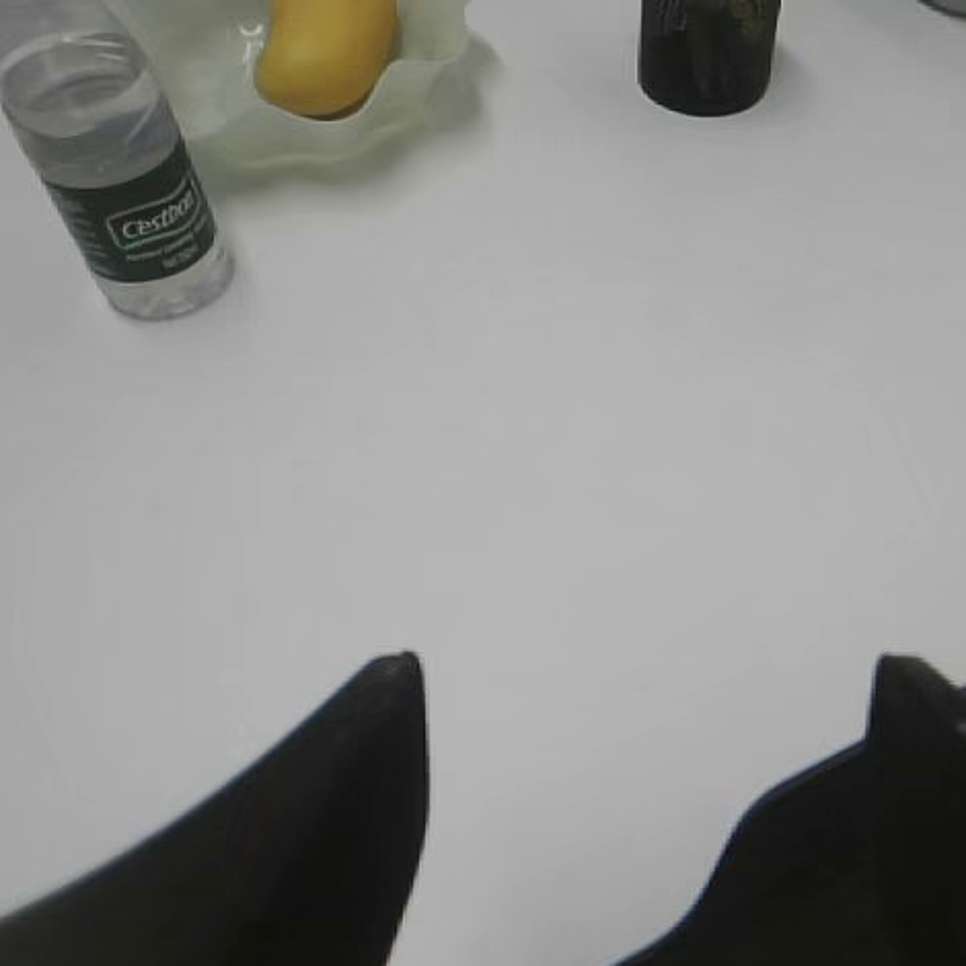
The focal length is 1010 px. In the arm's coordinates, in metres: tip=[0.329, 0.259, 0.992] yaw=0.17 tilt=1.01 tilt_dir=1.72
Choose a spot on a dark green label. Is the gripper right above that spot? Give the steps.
Dark green label: pixel (138, 212)
Where the gripper would land: below the image
Gap right in the image ≈ -0.198 m
Gap up in the image ≈ 0.284 m
Image right, in the arm's axes = (cos(yaw), sin(yaw)) = (cos(0.17), sin(0.17)) = (0.986, 0.169)
Image up, in the arm's axes = (-sin(yaw), cos(yaw)) = (-0.169, 0.986)
Move = gap right × image right + gap up × image up = -0.198 × (0.986, 0.169) + 0.284 × (-0.169, 0.986) = (-0.243, 0.247) m
New position = tip + move = (0.329, 0.259) + (-0.243, 0.247) = (0.086, 0.506) m
Distance to move = √((-0.243)² + 0.247²) = 0.346 m
Lined up (within 0.02 m)? 0.346 ≥ 0.02, so no
